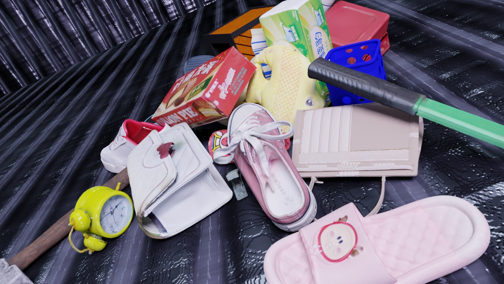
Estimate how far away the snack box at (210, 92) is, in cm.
68.0
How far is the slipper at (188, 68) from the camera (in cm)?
87.2
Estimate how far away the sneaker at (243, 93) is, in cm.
78.2
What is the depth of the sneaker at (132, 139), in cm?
75.8
